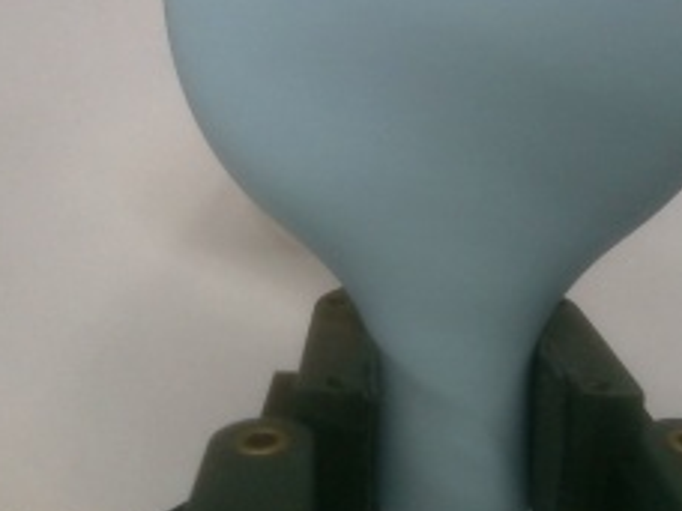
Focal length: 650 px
Find the distance between point 207,37 and point 623,219. Measure in inches. No need to be exact. Answer: 2 inches.
Report the depth value at point 668,509. Measure in inches. No need to be exact. Answer: 2 inches.
Report the point-to-point distance between point 647,303 and point 668,509. Measure in inches. No need to be exact. Answer: 7 inches.
